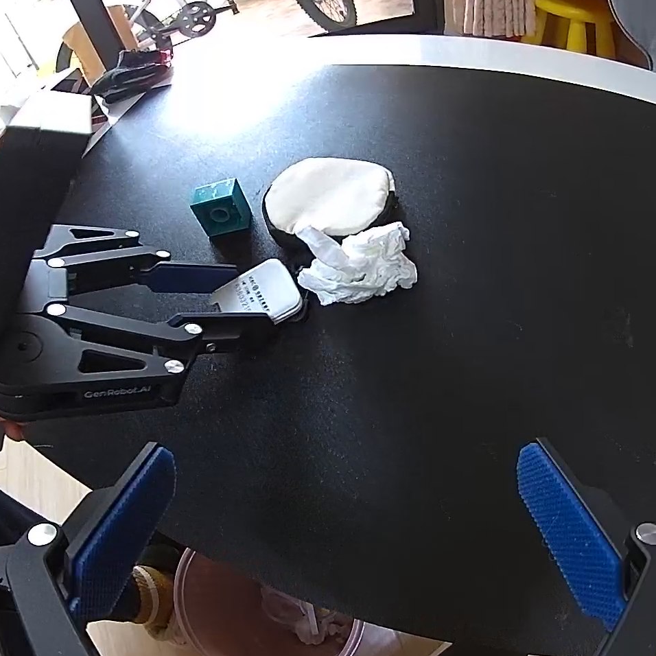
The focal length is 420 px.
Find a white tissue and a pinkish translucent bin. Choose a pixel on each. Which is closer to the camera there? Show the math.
White tissue: pixel (357, 269), depth ≈ 20.7 cm
Pinkish translucent bin: pixel (219, 610), depth ≈ 42.6 cm
Depths: 20.7 < 42.6
Closer to the camera: white tissue
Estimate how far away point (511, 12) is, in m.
0.926
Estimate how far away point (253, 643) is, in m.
0.425
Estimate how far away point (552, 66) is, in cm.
33.4
